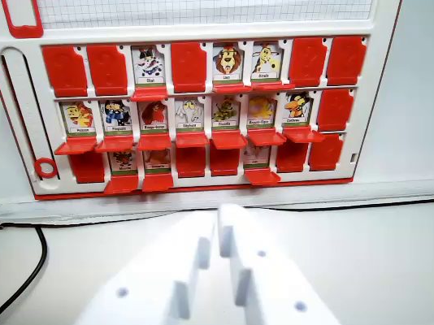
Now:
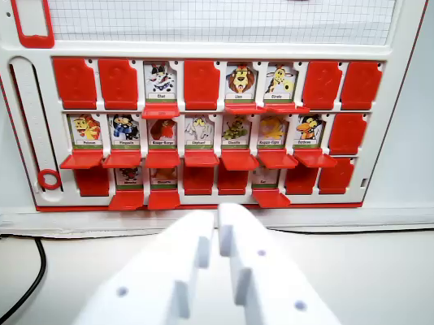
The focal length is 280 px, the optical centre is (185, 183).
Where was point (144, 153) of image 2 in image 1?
[136, 137]
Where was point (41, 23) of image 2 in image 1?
[29, 14]
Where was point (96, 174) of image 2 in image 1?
[91, 161]
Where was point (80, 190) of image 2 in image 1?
[76, 177]
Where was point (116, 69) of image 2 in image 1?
[105, 55]
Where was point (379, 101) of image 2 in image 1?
[364, 76]
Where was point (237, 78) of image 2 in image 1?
[224, 59]
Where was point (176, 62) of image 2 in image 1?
[163, 46]
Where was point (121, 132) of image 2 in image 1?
[113, 119]
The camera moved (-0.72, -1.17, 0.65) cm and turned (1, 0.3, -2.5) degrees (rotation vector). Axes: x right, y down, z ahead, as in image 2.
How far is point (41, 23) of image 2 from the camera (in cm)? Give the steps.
Same point in image 1: (29, 14)
Lens distortion: small
Without the rotation = (29, 14) rotated by (-1, -0.3, 2.5) degrees = (36, 14)
Disparity in y = 14 - 23 = -9 px, too small to triangulate
Depth by eye ≈ 19.6 cm
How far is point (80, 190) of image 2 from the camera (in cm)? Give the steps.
Same point in image 1: (76, 177)
Lens distortion: small
Without the rotation = (76, 177) rotated by (-1, -0.3, 2.5) degrees = (75, 177)
Disparity in y = 177 - 190 = -13 px
Pixels from centre = 177 - 183 = -6 px
Depth = (focal length * move down - pixels from centre * move ahead) / disparity = (280 * (-1.17) - (-6) * 0.65) / (-13) = (-327.6 - (-3.9)) / (-13) = -323.7 / (-13) = 24.9 cm
